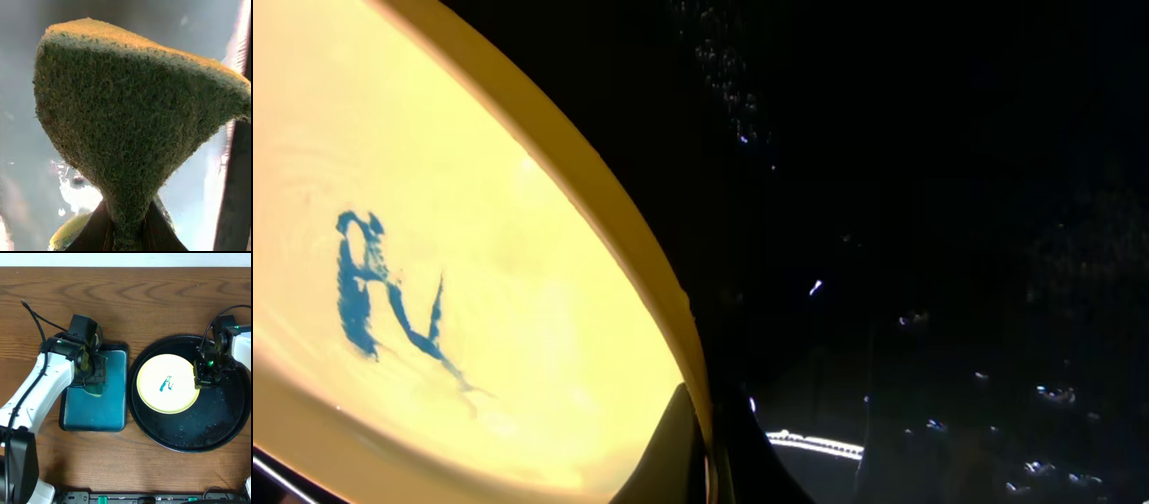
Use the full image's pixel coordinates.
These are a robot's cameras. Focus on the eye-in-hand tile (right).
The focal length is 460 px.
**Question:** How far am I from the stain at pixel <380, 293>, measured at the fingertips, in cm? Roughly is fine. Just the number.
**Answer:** 9

